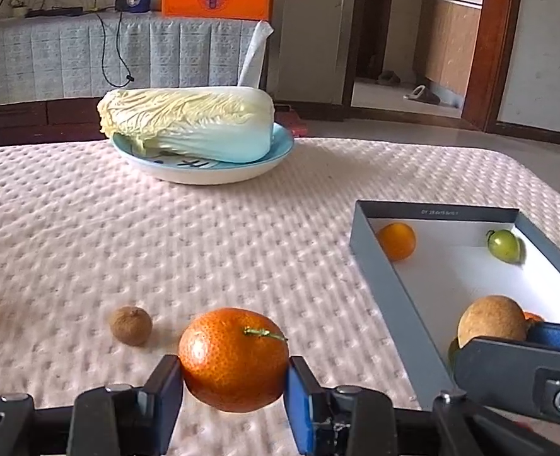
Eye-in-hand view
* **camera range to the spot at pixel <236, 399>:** 13.8 cm
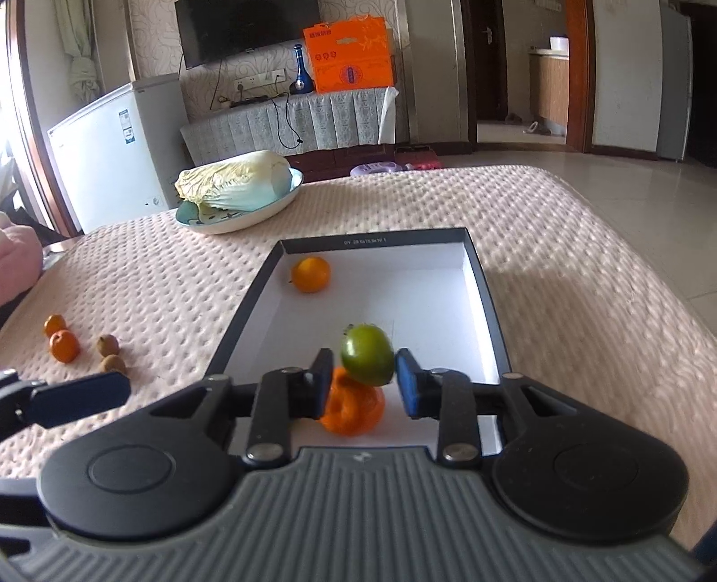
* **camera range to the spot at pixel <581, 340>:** 20.9 cm
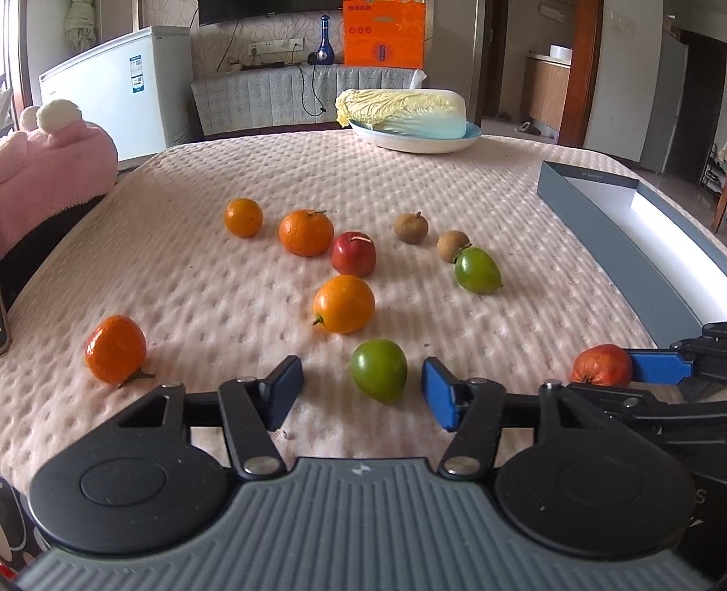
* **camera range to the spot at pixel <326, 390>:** 15.9 cm
